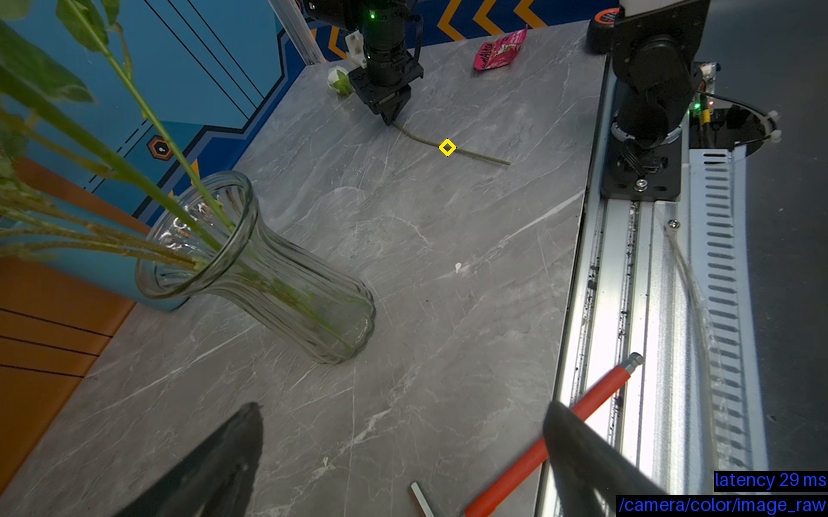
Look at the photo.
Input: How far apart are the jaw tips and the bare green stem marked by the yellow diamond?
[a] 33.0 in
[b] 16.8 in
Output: b
